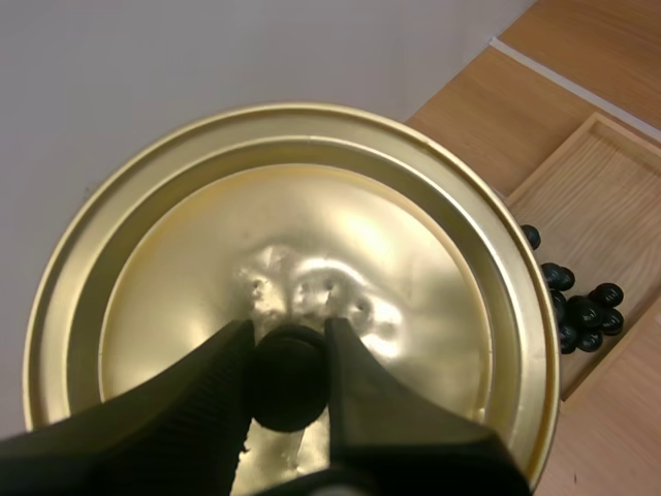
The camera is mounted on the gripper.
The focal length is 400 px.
Point column 431, row 26 — depth? Answer: Roughly 384 millimetres
I want the one farther from the camera, point column 322, row 57 or point column 507, row 155. Answer: Point column 507, row 155
What's the depth of point column 571, row 288 in this frame? Answer: Roughly 370 millimetres
Give the 3D distance separating point column 431, row 26 and point column 497, row 21. Answer: Roughly 146 millimetres
which of point column 497, row 21 and point column 165, row 143 does the camera see from farther away Answer: Point column 497, row 21
